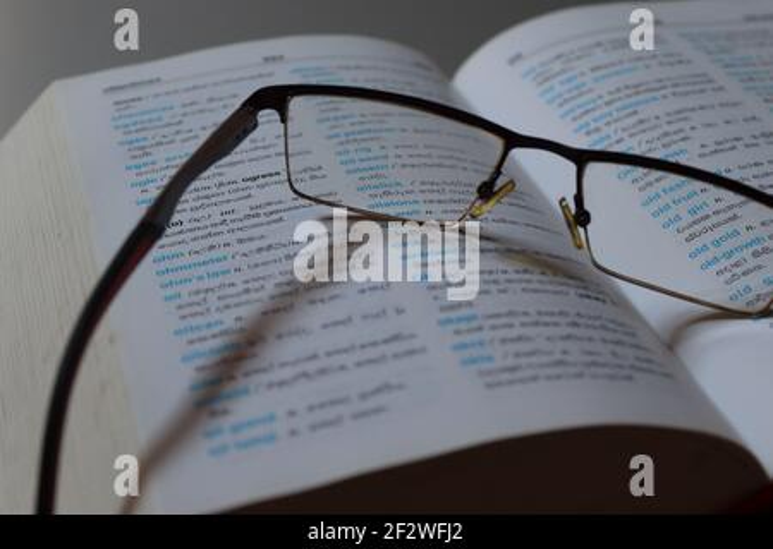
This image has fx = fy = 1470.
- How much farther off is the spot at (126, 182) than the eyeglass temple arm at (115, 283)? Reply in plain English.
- 0.05 m behind.
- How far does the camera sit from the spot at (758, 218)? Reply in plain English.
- Depth: 0.32 m.
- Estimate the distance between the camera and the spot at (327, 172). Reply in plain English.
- Maybe 0.32 m.
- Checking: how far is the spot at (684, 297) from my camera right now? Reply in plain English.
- It's roughly 0.31 m from the lens.
